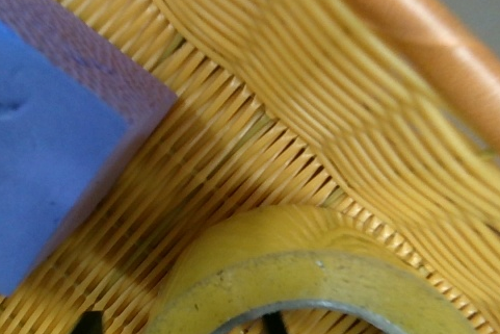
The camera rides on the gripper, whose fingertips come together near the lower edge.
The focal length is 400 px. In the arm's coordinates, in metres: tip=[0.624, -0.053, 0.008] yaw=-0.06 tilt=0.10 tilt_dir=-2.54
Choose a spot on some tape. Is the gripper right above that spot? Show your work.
Tape: pixel (217, 287)
Spot straight below the gripper: (182, 326)
Offset right in the image: about 0.017 m
Offset up in the image: about 0.040 m
Image right, in the arm's axes = (cos(yaw), sin(yaw)) = (cos(-0.06), sin(-0.06)) = (0.998, -0.060)
Image up, in the arm's axes = (-sin(yaw), cos(yaw)) = (0.060, 0.998)
Move = offset right * image right + offset up * image up = 0.017 * (0.998, -0.060) + 0.040 * (0.060, 0.998) = (0.019, 0.039) m
Target = tip + move = (0.624, -0.053) + (0.019, 0.039) = (0.643, -0.014) m
Distance to move = sqrt(0.019^2 + 0.039^2) = 0.043 m
Lined up (within 0.02 m)? 0.043 >= 0.02, so no
